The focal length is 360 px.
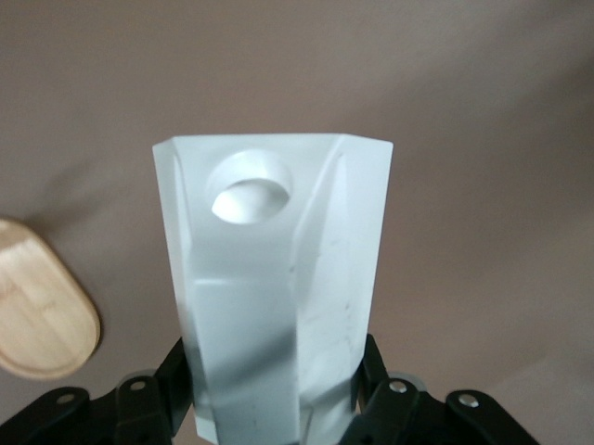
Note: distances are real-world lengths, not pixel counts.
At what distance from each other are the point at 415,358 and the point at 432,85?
373 millimetres

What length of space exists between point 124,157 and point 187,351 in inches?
14.41

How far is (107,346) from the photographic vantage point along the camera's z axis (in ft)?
1.53

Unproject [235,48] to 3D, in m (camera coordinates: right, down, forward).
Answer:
(-0.073, -0.202, 0.405)

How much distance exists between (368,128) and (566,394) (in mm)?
529

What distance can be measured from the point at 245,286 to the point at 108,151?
0.39 m

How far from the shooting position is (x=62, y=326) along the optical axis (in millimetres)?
445

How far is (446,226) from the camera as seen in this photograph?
0.48 meters

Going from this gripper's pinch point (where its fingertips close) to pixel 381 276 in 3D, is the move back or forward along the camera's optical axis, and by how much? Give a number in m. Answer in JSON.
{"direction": "forward", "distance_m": 0.322}

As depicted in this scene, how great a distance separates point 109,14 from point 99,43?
0.03m

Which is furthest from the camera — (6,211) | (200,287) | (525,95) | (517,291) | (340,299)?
(517,291)

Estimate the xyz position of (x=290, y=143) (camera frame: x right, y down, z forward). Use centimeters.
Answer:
(-0.3, -2.5, 11.0)

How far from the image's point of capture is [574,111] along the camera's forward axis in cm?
46.4

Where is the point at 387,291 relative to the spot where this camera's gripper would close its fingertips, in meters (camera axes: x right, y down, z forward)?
(0.130, 0.027, 0.328)

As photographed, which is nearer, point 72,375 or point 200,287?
point 200,287

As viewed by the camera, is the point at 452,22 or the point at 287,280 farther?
the point at 452,22

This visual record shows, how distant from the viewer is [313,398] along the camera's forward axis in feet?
0.42

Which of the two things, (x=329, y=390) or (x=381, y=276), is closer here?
(x=329, y=390)

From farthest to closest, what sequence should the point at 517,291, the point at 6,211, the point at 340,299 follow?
the point at 517,291, the point at 6,211, the point at 340,299

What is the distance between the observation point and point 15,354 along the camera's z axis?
1.467 feet

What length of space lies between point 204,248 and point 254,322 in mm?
26

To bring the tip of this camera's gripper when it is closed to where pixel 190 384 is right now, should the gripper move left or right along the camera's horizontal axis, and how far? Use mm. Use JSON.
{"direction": "left", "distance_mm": 32}

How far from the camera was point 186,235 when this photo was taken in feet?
0.34

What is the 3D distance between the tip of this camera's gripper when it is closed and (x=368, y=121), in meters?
0.35

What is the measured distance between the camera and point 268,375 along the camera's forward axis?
0.11 m

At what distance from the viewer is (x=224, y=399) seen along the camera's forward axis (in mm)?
118

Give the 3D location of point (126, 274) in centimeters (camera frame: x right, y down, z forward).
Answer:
(-21.7, 6.1, 44.9)
